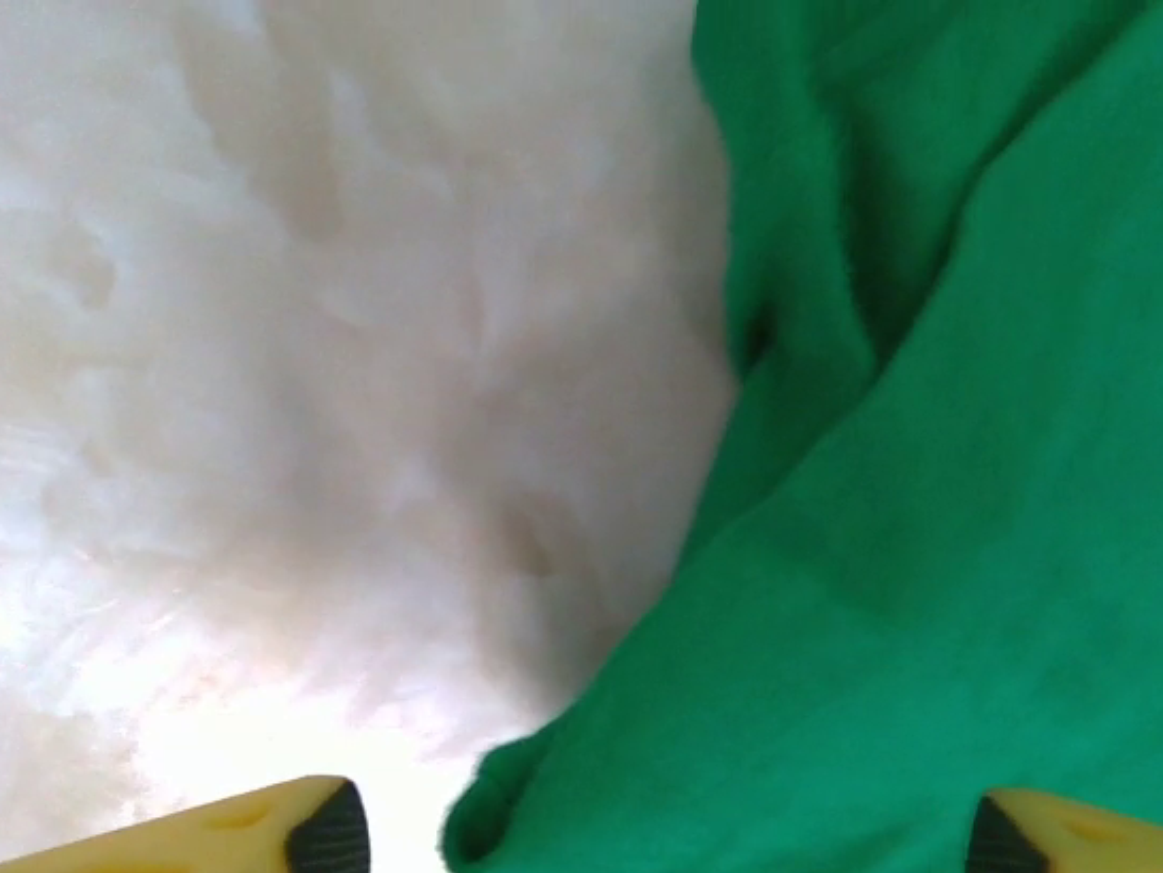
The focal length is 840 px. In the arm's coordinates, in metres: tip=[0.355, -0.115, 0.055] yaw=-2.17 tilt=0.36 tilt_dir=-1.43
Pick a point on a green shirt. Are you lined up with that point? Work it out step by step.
Green shirt: at (1017, 533)
Going straight down, the gripper lands at: (625, 735)
Error right in the image ≈ 0.068 m
Error up in the image ≈ 0.022 m
Image right, in the arm's axes = (cos(yaw), sin(yaw)) = (cos(-2.17), sin(-2.17)) = (-0.564, -0.826)
Image up, in the arm's axes = (-sin(yaw), cos(yaw)) = (0.826, -0.564)
Move = error right × image right + error up × image up = 0.068 × (-0.564, -0.826) + 0.022 × (0.826, -0.564) = (-0.020, -0.069) m
New position = tip + move = (0.355, -0.115) + (-0.020, -0.069) = (0.335, -0.184) m
Distance to move = √((-0.020)² + (-0.069)²) = 0.072 m
Lined up (within 0.02 m)? 0.072 ≥ 0.02, so no
